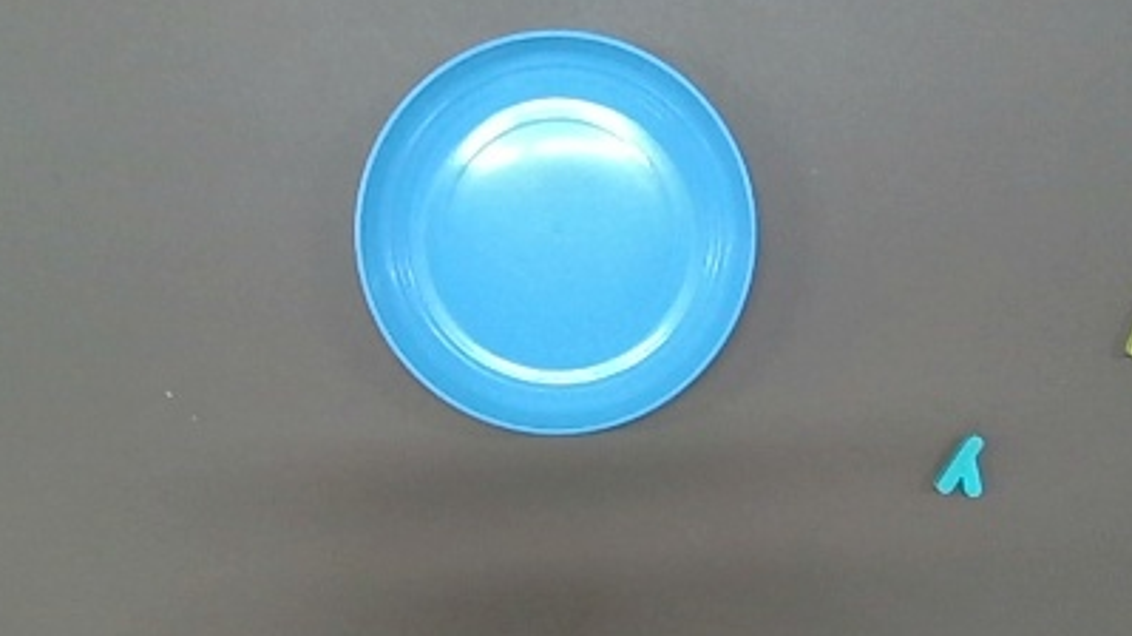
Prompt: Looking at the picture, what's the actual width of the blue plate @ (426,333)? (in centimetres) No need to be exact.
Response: 20

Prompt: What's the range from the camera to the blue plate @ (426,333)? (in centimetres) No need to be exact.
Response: 56

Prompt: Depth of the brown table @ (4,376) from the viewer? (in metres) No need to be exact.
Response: 0.58

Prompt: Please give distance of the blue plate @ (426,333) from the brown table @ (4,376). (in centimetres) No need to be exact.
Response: 23

